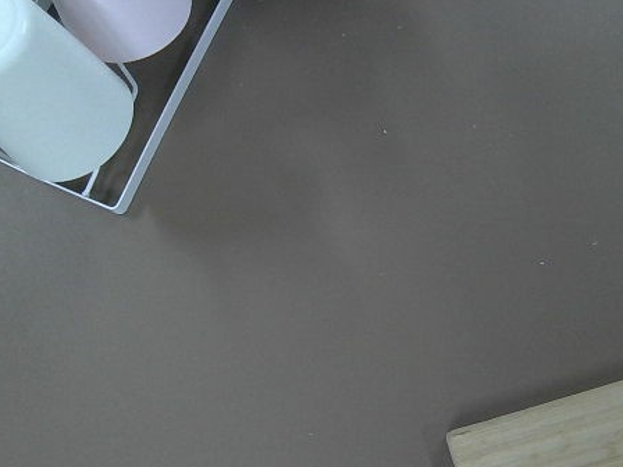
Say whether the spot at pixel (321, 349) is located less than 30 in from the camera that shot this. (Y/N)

Y

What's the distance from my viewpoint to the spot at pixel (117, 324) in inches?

roughly 17.1 in

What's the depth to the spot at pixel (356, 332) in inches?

roughly 16.3 in

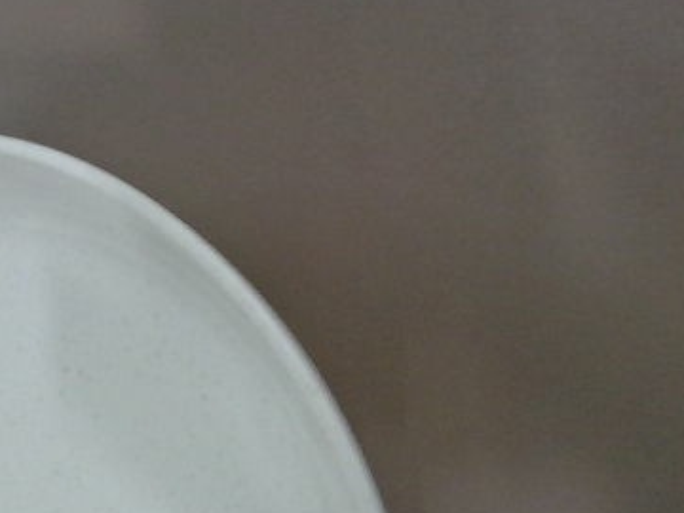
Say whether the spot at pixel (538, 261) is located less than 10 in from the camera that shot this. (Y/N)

Y

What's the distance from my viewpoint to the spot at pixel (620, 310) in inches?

roughly 7.0 in

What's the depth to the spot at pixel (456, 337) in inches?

roughly 7.5 in

